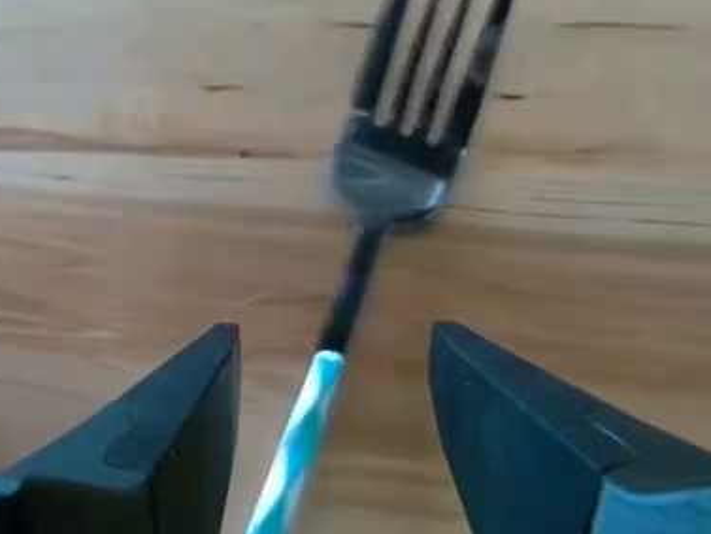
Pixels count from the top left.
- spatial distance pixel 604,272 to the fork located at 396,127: 49 mm
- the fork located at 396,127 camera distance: 122 mm
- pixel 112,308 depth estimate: 136 mm
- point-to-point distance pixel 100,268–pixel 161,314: 18 mm
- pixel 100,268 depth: 135 mm
